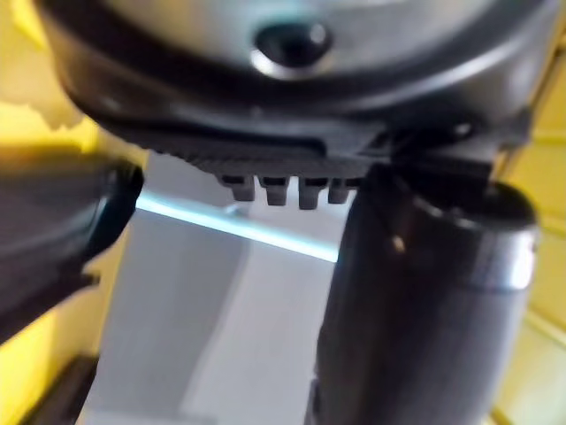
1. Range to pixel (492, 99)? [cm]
5.2 cm
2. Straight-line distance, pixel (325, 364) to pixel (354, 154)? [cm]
5.3 cm
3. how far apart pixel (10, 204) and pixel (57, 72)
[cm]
11.8 cm
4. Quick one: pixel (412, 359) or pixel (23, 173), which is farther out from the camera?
Pixel (23, 173)
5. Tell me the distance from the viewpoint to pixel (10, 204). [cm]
12.5 cm
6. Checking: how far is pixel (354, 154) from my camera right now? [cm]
6.1 cm
